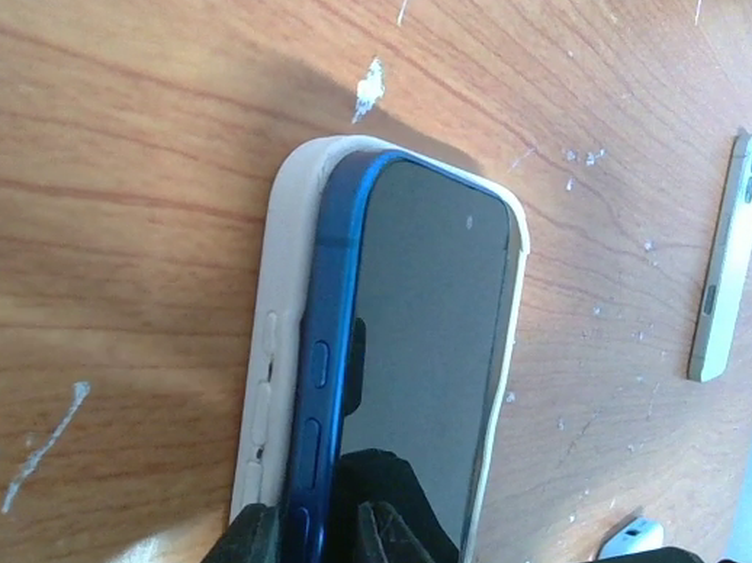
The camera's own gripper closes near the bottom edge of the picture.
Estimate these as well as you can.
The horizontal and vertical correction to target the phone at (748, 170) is 9.6 in right and 0.8 in up.
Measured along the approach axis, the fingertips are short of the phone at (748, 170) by 10.2 in.
